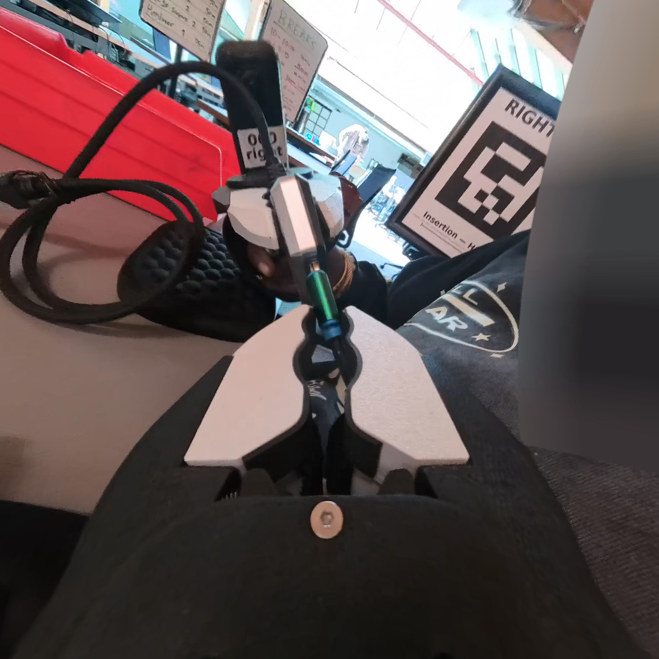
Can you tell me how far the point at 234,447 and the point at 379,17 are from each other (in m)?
6.230

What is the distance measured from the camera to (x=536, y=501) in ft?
0.181

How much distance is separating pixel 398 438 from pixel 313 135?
5734mm

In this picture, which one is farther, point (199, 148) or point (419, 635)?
point (199, 148)

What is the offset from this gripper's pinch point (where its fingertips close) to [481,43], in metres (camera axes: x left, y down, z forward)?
(-2.089, -3.929, 3.659)

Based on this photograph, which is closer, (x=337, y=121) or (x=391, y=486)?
(x=391, y=486)

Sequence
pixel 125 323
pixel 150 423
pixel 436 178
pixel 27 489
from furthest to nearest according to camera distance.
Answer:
pixel 436 178
pixel 125 323
pixel 150 423
pixel 27 489

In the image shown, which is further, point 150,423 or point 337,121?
point 337,121

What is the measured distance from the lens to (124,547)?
4.9 cm

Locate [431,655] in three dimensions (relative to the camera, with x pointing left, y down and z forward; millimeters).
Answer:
(-13, 43, 36)

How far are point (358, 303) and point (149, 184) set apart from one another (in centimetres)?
24.3

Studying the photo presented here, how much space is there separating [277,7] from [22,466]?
1.583 metres

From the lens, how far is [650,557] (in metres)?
0.081

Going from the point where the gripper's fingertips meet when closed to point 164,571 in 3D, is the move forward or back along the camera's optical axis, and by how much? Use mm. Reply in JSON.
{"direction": "back", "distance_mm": 100}

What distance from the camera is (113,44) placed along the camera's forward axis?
2.052 meters

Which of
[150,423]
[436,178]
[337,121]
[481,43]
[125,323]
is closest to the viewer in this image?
[150,423]

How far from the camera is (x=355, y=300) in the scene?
0.356m

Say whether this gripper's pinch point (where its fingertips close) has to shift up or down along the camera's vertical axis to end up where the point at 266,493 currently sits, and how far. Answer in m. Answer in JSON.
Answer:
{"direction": "down", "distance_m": 0.043}

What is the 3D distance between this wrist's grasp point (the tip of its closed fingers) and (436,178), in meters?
0.496

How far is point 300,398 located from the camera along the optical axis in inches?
3.08

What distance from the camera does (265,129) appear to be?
0.174 m

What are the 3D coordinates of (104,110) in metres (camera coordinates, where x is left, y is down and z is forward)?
(0.218, -0.212, 0.268)

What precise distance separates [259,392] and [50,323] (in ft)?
0.551

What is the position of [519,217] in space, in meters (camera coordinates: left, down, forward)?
(-0.337, -0.199, 0.490)

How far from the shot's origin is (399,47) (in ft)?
13.968

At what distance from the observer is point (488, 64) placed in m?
3.926

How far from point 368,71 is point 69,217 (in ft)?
19.468
